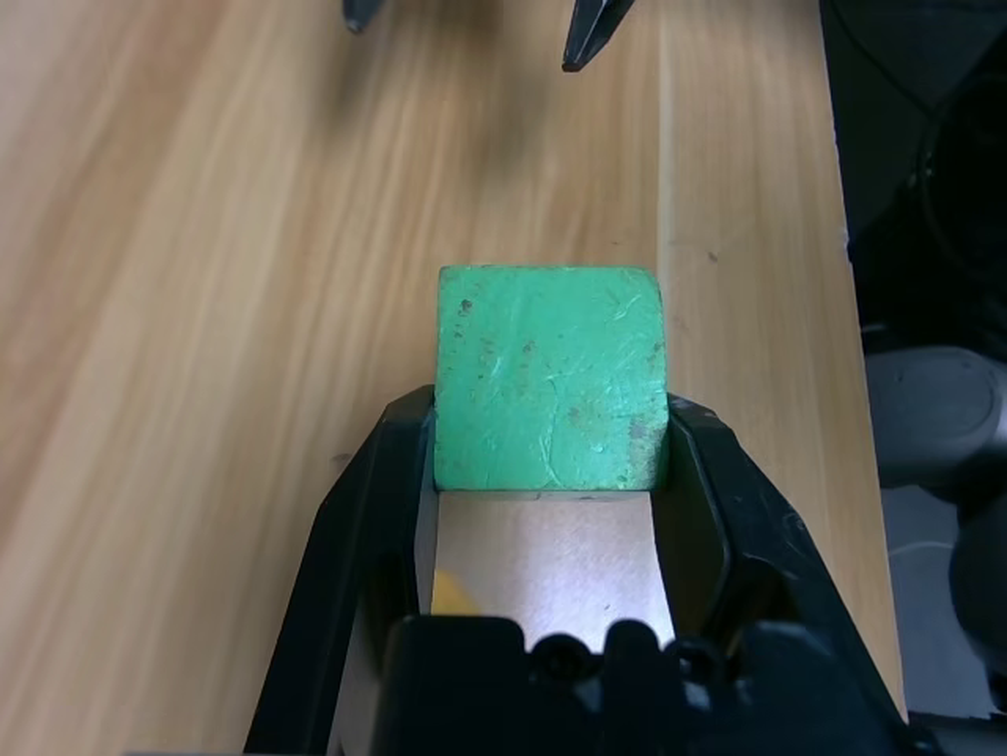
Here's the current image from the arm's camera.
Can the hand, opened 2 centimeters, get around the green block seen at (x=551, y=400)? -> no
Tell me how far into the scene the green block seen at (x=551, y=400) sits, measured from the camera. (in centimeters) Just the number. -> 10.6
